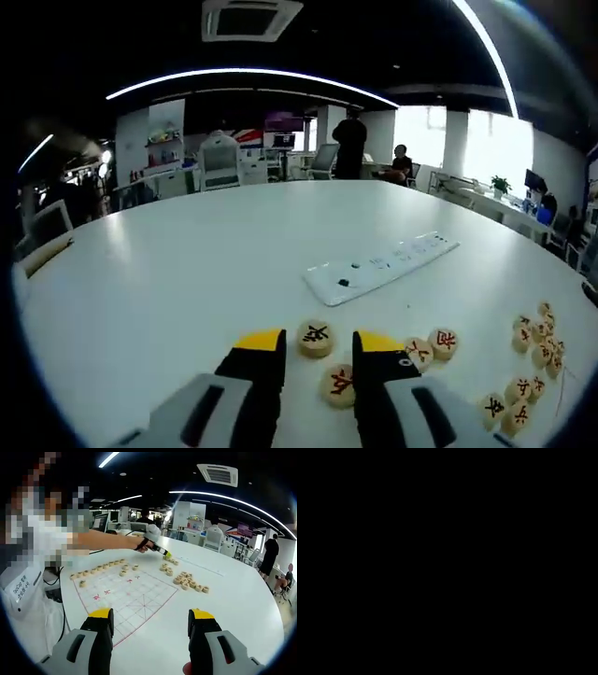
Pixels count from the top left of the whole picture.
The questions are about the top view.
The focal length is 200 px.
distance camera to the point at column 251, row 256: 23.2 centimeters
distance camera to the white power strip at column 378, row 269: 21.8 centimeters
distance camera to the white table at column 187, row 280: 17.8 centimeters
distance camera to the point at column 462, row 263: 23.1 centimeters
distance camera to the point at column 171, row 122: 233.4 centimeters
